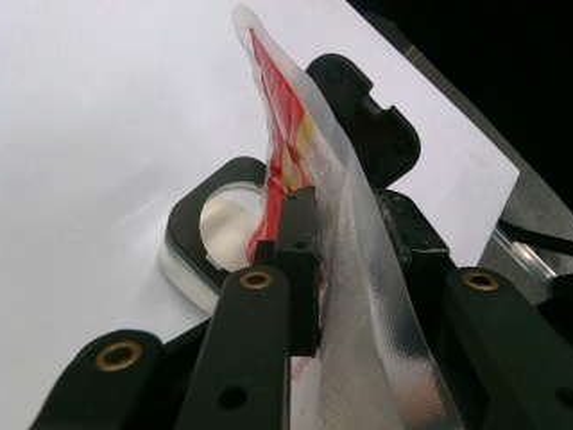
[request] Tell me the distance between the black container at pixel (224,223) and the surface at (387,115).
[reply] Approx. 0.163m
[request] which of the surface at (140,187) and the surface at (387,115) does the camera see from farther away
[reply] The surface at (140,187)
[request] Checking: how far is the surface at (129,172) from my camera right now?
[reply] Approx. 0.291m
